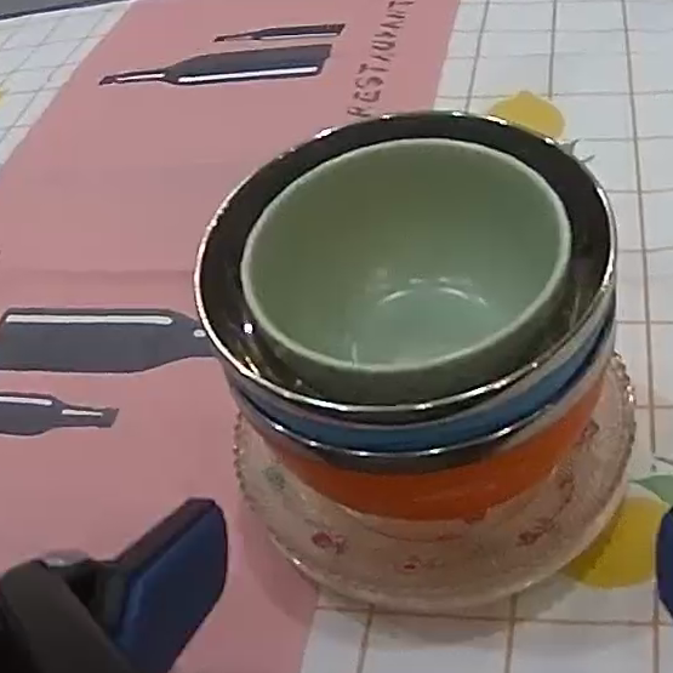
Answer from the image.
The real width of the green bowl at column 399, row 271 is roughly 98 mm.
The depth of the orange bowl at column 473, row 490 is 267 mm.
